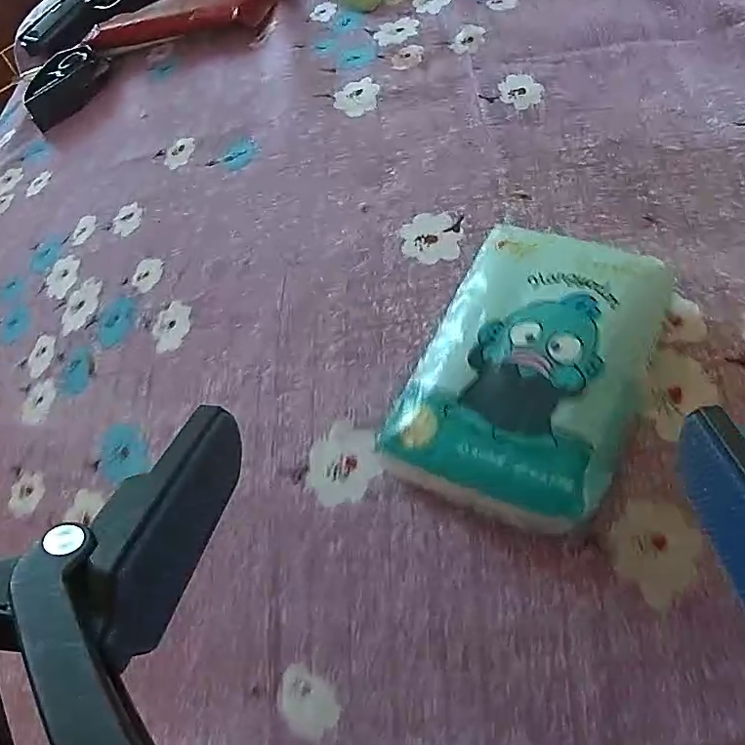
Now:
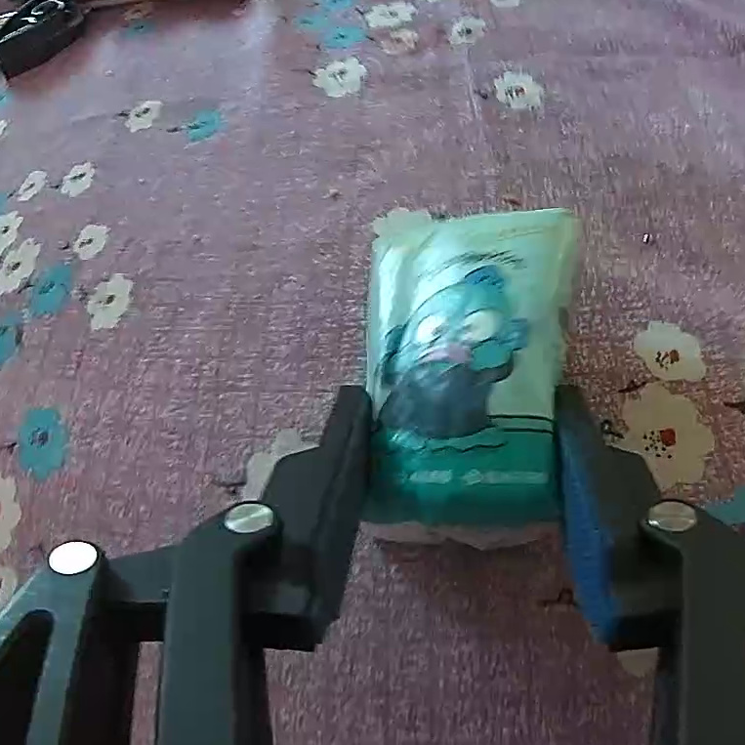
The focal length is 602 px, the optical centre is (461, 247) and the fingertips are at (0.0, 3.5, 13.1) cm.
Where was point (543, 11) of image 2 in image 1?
[538, 10]
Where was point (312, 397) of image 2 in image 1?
[360, 390]
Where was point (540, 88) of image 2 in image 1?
[540, 86]
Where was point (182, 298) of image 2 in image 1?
[236, 315]
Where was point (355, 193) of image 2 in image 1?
[383, 204]
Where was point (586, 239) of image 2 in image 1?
[591, 223]
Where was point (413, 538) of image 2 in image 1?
[457, 498]
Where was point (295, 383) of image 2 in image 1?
[344, 378]
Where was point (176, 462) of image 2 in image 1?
[247, 459]
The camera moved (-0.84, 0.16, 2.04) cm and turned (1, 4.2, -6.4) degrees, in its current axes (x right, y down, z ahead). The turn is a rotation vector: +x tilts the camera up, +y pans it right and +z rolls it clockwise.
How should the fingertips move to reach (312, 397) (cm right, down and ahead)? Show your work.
Match in image 1: (360, 390)
Lens distortion: too large to triangulate
Depth by eye ≈ 14.8 cm
Right of the camera ≈ -3.8 cm
Down from the camera ≈ 3.9 cm
From the fingertips = (right, down, depth) − fingertips = (-3.8, 3.9, 14.8) − (0.0, 3.5, 13.1) = (-3.8, 0.4, 1.7) cm
Between the fingers? no
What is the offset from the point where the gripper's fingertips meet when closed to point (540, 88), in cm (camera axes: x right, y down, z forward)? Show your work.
Match in image 1: (540, 86)
Lens distortion: small
With the camera's turn undone = (540, 86) rotated by (-1, -4.2, 6.4) degrees = (512, 106)
Shift in x = 512 − 540 = -28 px
Pixels from centre = 512 − 461 = 51 px
Depth = (focal length × move right − pixels from centre × move ahead) ÷ shift = (602 × (-0.84) − 51 × 2.04) ÷ (-28) = (-505.68 − 104.04) ÷ (-28) = -609.72 ÷ (-28) = 21.8 cm
Right of the camera ≈ 3.0 cm
Down from the camera ≈ -5.9 cm
From the fingertips = (right, down, depth) − fingertips = (3.0, -5.9, 21.8) − (0.0, 3.5, 13.1) = (3.0, -9.4, 8.7) cm
Between the fingers? no
